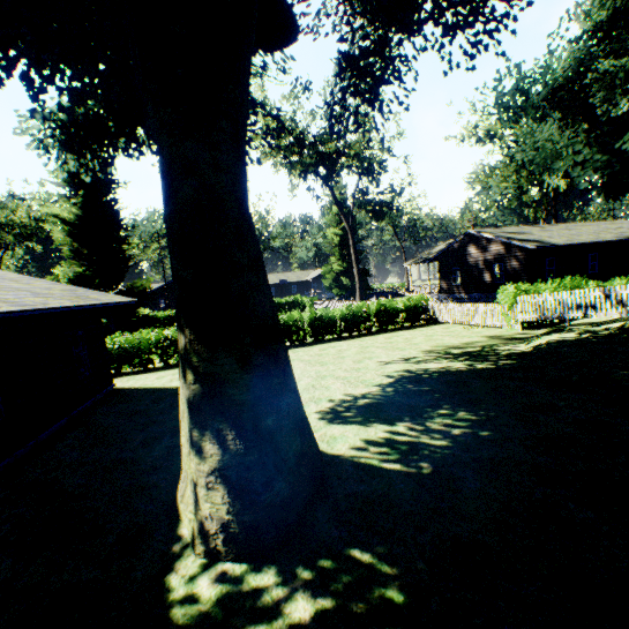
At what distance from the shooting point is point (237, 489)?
4.83m

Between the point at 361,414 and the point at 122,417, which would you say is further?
the point at 122,417

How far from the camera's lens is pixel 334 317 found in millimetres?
22603

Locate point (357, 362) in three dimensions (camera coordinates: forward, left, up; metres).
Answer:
(15.51, -1.82, -2.08)

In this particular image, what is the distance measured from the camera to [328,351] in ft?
61.7

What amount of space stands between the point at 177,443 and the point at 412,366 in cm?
879

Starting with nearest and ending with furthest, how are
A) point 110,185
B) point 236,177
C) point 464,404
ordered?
point 236,177, point 464,404, point 110,185

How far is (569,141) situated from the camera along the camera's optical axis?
2824 cm

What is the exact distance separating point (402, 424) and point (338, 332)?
14962 mm

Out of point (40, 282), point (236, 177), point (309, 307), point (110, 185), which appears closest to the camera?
point (236, 177)

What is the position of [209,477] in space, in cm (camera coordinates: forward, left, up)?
(508, 147, -229)

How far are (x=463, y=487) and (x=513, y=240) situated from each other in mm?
27572

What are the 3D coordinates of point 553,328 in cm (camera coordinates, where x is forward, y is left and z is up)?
(1702, -1107, -68)

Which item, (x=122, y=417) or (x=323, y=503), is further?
(x=122, y=417)

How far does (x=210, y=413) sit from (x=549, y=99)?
93.5ft

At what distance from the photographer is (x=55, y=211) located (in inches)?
1191

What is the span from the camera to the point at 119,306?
3339cm

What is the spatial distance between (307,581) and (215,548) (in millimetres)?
1337

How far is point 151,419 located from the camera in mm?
10904

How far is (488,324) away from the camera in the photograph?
66.9 feet

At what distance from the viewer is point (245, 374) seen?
5257 mm

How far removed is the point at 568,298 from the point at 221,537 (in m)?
17.1

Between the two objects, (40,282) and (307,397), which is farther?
(40,282)
